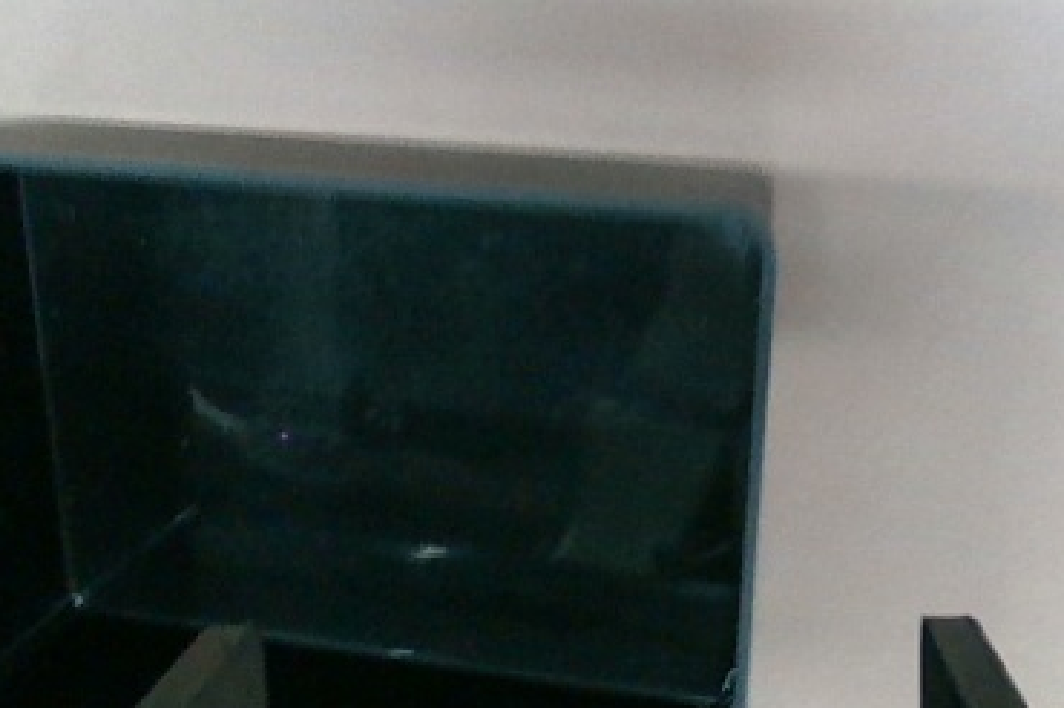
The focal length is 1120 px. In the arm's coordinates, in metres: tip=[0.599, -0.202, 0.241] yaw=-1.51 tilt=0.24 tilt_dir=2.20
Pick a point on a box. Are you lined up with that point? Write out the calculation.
Box: at (314, 487)
Going straight down, the gripper lands at: (769, 230)
Error right in the picture ≈ -0.190 m
Error up in the picture ≈ -0.118 m
Picture right, in the arm's axes = (cos(yaw), sin(yaw)) = (cos(-1.51), sin(-1.51)) = (0.061, -0.998)
Picture up, in the arm's axes = (-sin(yaw), cos(yaw)) = (0.998, 0.061)
Move = error right × picture right + error up × picture up = -0.190 × (0.061, -0.998) + (-0.118) × (0.998, 0.061) = (-0.129, 0.182) m
New position = tip + move = (0.599, -0.202) + (-0.129, 0.182) = (0.470, -0.020) m
Distance to move = √((-0.129)² + 0.182²) = 0.223 m
Lined up (within 0.02 m)? 0.223 ≥ 0.02, so no
